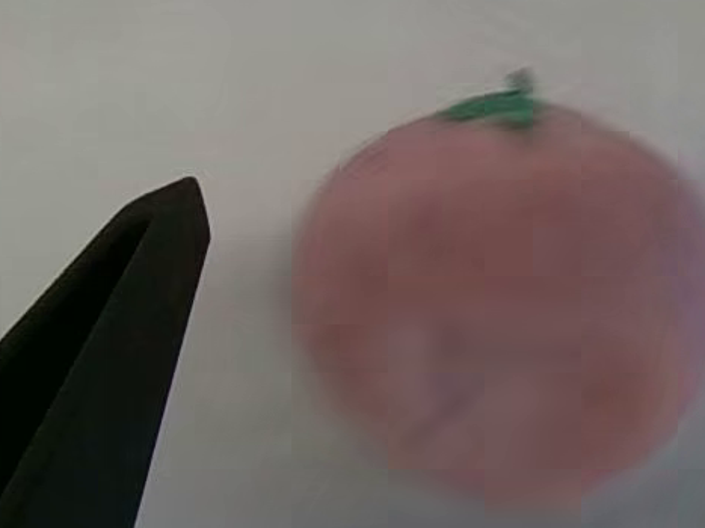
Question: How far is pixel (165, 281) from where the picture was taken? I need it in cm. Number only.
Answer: 11.8

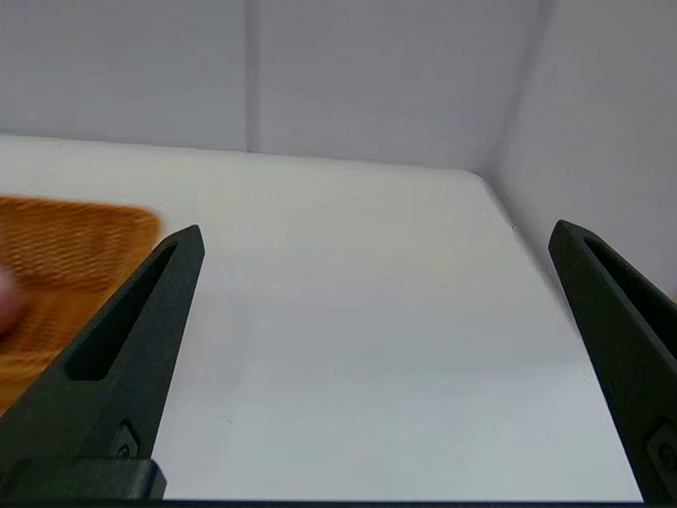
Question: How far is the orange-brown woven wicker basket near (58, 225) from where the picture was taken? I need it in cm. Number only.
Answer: 37.3

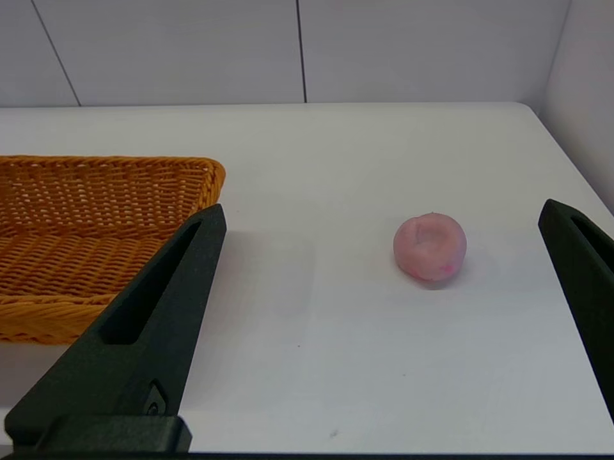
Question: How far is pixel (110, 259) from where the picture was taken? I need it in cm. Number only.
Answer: 39.4

